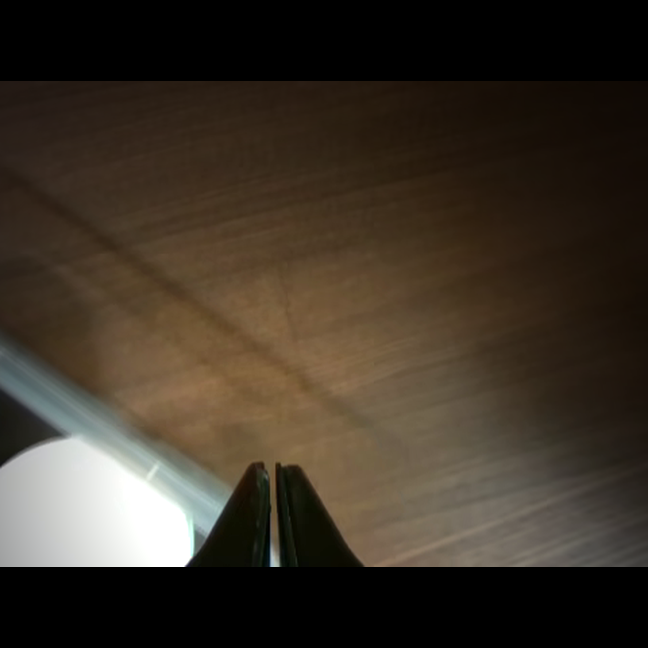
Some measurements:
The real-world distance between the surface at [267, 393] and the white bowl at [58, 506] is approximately 5.7 inches.
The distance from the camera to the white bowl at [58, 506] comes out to 8.4 inches.
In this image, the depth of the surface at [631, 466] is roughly 13.6 inches.
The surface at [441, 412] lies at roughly 13.0 inches from the camera.
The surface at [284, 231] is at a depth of 13.1 inches.
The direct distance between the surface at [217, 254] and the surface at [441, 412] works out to 8.0 inches.
